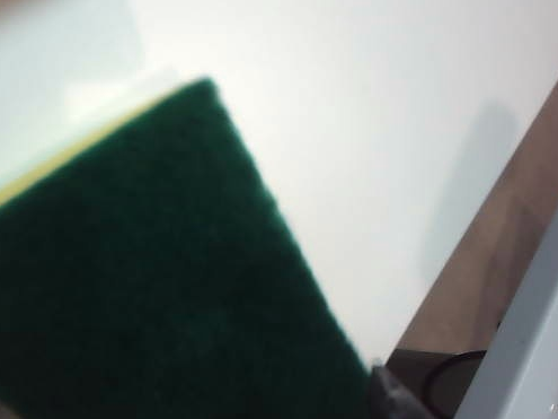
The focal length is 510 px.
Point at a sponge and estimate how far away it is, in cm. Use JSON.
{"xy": [134, 302], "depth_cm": 12.1}
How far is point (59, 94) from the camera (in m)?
0.12
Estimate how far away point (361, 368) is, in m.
0.16
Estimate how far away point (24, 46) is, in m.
0.12
